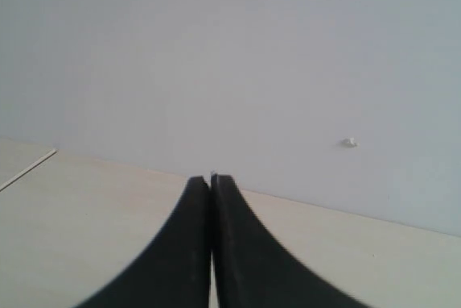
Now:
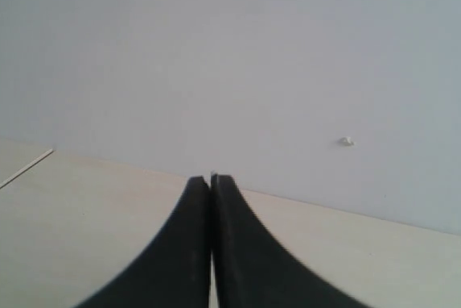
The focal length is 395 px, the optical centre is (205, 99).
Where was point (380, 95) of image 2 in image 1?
[382, 97]
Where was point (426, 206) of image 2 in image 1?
[428, 208]
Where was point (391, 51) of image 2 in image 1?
[393, 52]
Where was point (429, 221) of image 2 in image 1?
[431, 223]
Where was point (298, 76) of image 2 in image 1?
[300, 77]
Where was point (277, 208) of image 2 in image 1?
[278, 210]
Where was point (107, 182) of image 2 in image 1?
[108, 183]
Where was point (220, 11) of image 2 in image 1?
[222, 12]
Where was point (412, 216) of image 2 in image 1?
[414, 218]
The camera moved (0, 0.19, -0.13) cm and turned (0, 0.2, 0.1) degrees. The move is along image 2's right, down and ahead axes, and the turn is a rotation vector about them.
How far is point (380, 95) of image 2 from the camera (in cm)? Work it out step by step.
Match in image 1: (382, 97)
Lens distortion: small
Without the rotation = (382, 97) rotated by (0, -0.2, -0.1) degrees = (380, 97)
Disparity in y = 97 - 95 = 2 px, too small to triangulate
Depth ≈ 63.4 cm
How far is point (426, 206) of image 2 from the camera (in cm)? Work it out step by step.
Match in image 1: (428, 208)
Lens distortion: small
Without the rotation = (428, 208) rotated by (0, -0.2, -0.1) degrees = (426, 207)
Disparity in y = 207 - 206 = 1 px, too small to triangulate
Depth ≈ 67.8 cm
